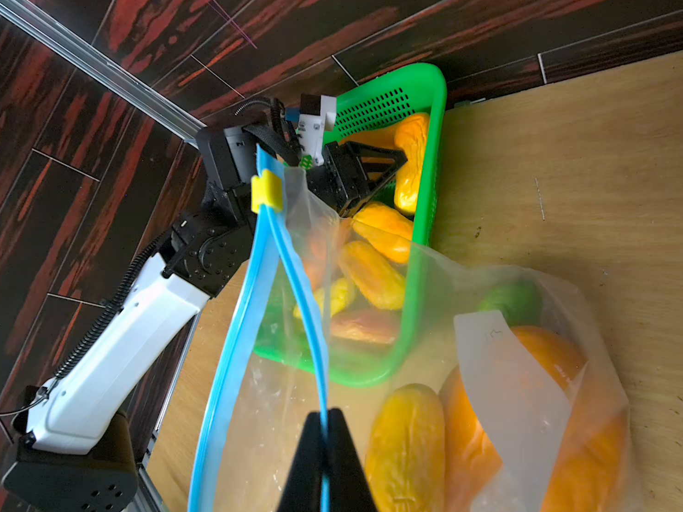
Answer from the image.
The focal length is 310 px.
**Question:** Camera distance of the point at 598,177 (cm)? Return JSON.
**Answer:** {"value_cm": 33}

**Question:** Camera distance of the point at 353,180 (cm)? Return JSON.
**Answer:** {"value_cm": 34}

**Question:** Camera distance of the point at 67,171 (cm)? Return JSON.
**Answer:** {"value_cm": 57}

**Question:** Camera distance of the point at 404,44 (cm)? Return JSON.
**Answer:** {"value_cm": 39}

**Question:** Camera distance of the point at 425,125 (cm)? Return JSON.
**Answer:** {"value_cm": 38}

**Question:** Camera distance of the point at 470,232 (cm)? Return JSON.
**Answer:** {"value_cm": 39}

